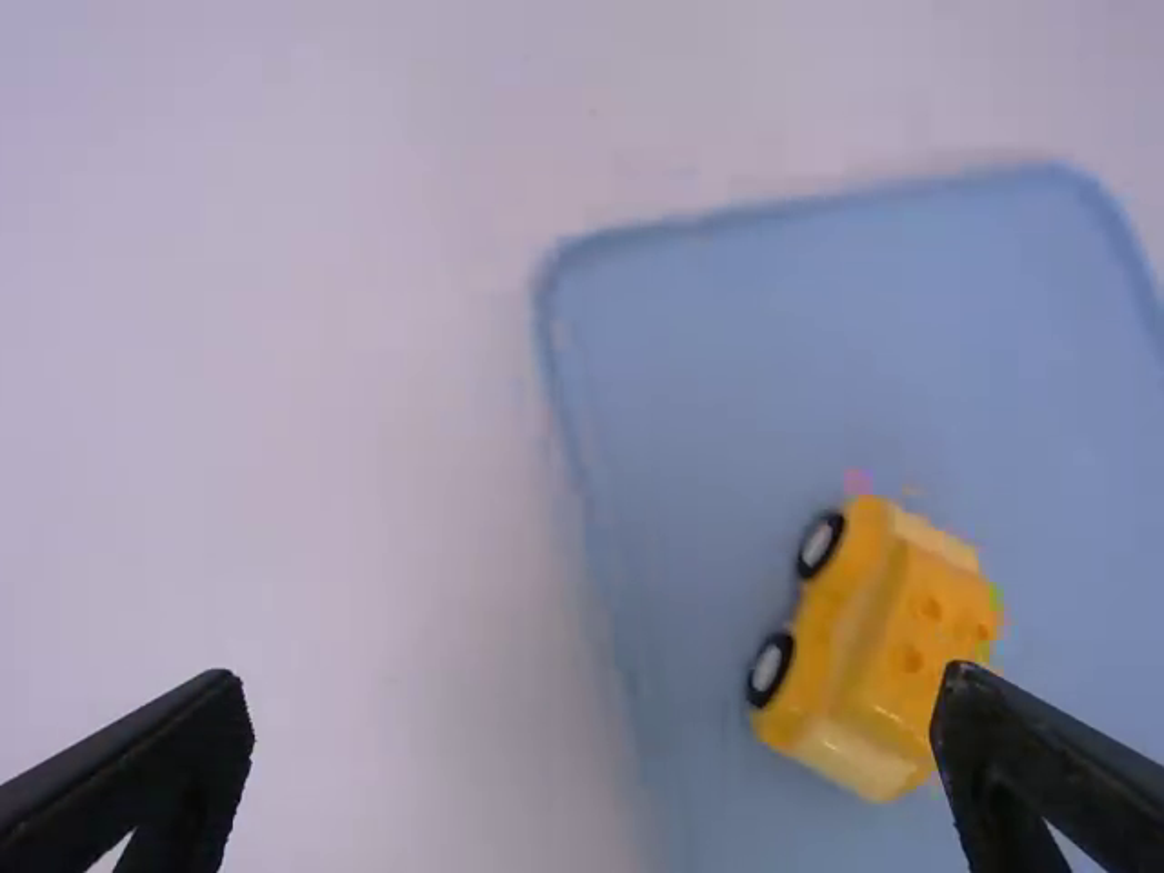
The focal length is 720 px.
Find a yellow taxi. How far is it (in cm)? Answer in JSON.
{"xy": [877, 682], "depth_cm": 20.3}
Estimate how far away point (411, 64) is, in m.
0.301
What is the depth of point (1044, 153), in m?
0.321
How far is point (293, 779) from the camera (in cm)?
23.8
